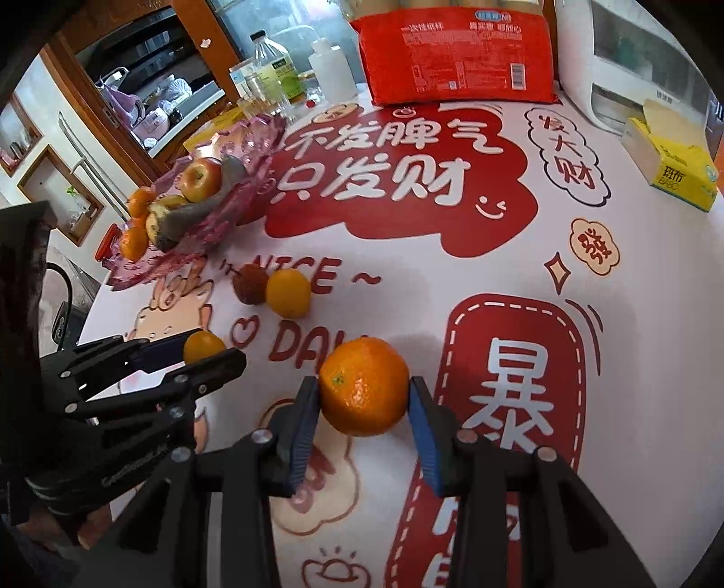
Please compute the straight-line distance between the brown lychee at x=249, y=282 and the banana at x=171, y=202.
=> about 191 mm
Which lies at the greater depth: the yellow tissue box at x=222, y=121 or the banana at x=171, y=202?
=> the yellow tissue box
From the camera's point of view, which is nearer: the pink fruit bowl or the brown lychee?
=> the brown lychee
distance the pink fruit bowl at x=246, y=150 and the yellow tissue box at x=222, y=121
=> about 250 mm
